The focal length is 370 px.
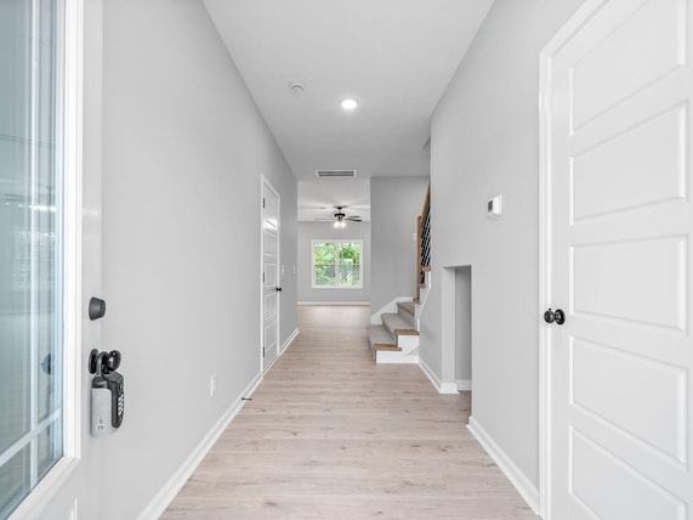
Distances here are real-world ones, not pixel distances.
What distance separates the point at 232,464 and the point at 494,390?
5.14 ft

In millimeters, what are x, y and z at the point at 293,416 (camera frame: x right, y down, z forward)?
(-397, 1167, 2812)

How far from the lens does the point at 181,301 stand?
198 centimetres

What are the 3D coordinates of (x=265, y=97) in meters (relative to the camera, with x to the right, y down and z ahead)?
(-0.73, -1.47, 3.41)

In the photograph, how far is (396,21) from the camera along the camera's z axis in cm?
235

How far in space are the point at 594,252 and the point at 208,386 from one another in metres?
2.19

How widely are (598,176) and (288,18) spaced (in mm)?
2047

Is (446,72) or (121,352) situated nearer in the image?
(121,352)

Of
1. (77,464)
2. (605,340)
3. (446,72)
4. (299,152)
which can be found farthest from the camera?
(299,152)

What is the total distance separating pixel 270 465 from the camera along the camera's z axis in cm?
210

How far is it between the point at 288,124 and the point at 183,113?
7.08 ft

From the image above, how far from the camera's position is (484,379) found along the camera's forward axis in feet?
7.65

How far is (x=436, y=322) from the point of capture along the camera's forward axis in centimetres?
356

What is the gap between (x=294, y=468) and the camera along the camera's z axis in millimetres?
2072

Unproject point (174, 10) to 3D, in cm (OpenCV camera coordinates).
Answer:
(-84, -122, 187)

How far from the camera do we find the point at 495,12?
2.16 m

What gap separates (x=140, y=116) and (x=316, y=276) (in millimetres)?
10525

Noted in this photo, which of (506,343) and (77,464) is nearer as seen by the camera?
(77,464)

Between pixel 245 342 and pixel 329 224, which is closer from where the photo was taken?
pixel 245 342

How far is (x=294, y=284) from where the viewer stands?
6.12m

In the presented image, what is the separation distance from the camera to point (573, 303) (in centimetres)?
144

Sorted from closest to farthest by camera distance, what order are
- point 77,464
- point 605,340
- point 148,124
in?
1. point 77,464
2. point 605,340
3. point 148,124

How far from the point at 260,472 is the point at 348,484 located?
1.63ft
